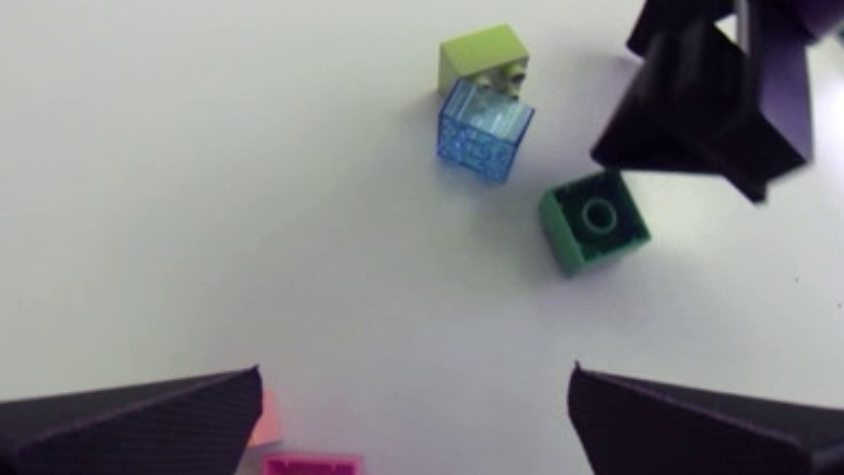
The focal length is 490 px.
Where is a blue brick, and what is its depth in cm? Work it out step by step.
Pixel: (484, 118)
Endpoints: (441, 114), (518, 145)
Apparent span = sqrt((518 - 441)**2 + (145 - 114)**2) = 83 px
True span ~ 2.9 cm
Depth = focal length * true span / apparent span = 490 * 2.9 / 83 = 17.1 cm
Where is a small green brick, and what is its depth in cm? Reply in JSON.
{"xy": [591, 217], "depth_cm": 17.6}
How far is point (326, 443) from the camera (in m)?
0.170
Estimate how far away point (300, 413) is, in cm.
17.3
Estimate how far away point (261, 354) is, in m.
0.179
